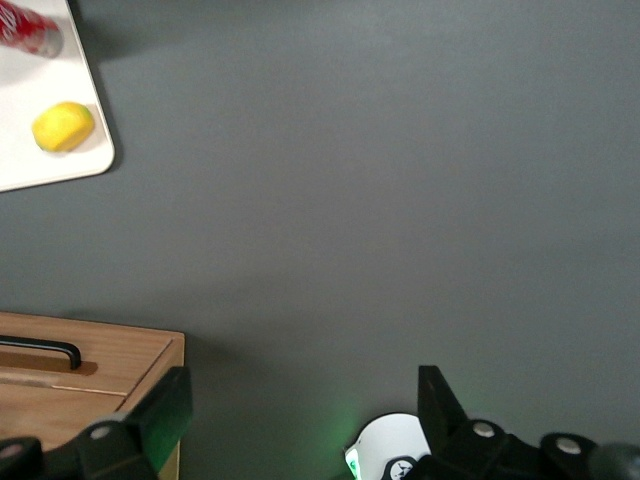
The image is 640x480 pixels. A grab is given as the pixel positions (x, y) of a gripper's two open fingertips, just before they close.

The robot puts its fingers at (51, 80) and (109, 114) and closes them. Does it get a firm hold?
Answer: No

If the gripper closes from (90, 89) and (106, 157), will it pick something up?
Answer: No

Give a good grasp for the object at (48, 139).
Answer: [[63, 91], [80, 159]]

